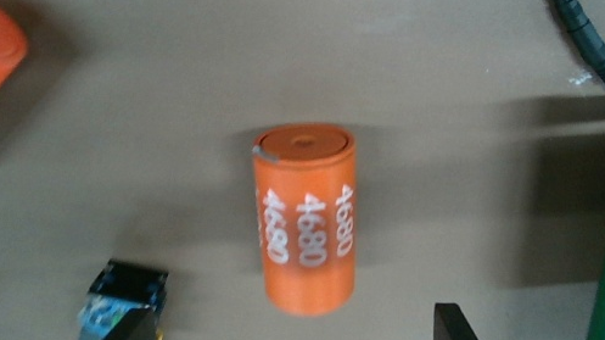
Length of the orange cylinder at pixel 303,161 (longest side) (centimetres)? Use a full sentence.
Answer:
The physical length of the orange cylinder at pixel 303,161 comes to roughly 8.9cm.
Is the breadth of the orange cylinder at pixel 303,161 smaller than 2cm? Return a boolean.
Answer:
false
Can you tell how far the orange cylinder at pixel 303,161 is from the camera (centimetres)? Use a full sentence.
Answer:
Measured from the camera, the orange cylinder at pixel 303,161 is 19.2cm away.
